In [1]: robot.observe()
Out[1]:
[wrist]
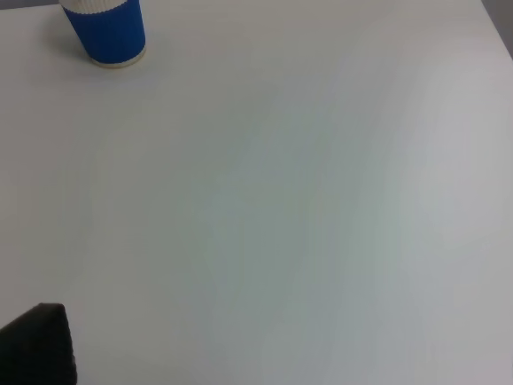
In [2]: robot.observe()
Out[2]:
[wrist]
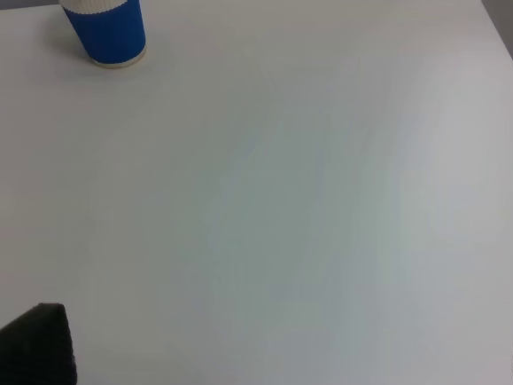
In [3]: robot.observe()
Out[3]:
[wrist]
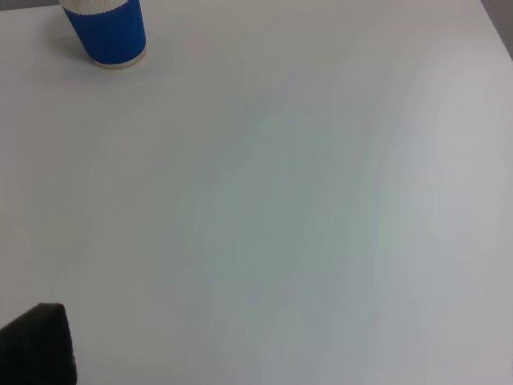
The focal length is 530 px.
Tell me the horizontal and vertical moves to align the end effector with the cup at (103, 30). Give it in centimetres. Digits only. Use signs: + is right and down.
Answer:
[-16, -4]
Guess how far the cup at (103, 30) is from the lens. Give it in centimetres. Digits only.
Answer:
47
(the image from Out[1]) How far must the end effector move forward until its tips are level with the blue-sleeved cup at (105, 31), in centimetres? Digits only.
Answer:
40
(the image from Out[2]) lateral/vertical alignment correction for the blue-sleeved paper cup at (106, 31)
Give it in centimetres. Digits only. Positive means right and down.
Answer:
[-16, -4]
